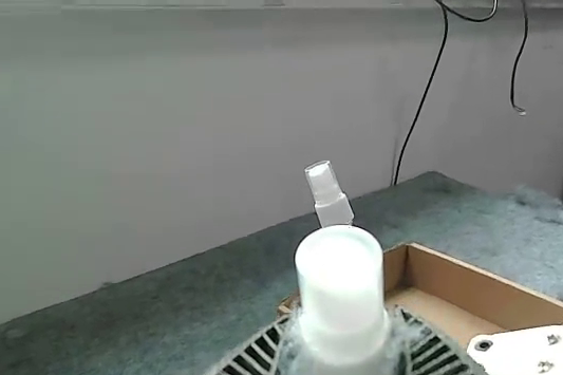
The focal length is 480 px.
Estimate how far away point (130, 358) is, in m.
0.378
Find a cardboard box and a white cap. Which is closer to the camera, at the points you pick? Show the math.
Cardboard box: pixel (462, 298), depth ≈ 42.4 cm
White cap: pixel (333, 208), depth ≈ 32.4 cm
Comparison: 32.4 < 42.4
Closer: white cap
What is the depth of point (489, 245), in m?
0.546
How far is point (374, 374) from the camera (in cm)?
11.5
